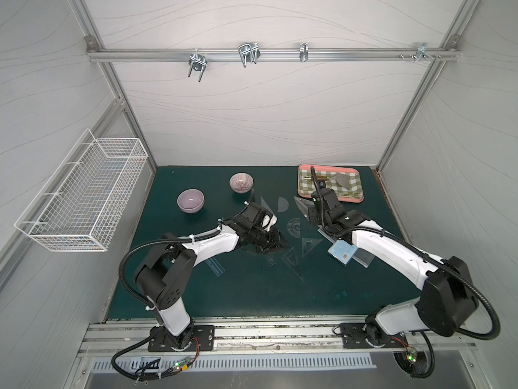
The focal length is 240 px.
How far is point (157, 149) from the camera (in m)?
1.17
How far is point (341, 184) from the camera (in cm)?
116.3
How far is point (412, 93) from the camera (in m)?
0.96
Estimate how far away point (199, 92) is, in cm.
94.9
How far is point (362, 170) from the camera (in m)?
1.23
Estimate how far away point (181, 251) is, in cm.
51.0
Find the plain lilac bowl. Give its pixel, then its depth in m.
(190, 200), 1.073 m
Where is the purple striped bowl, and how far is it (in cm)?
(241, 182), 115.5 cm
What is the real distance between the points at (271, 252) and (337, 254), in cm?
30.5
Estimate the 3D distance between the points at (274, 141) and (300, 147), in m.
0.14
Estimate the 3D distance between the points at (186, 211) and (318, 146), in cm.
70.5
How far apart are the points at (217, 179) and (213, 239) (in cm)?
57.5
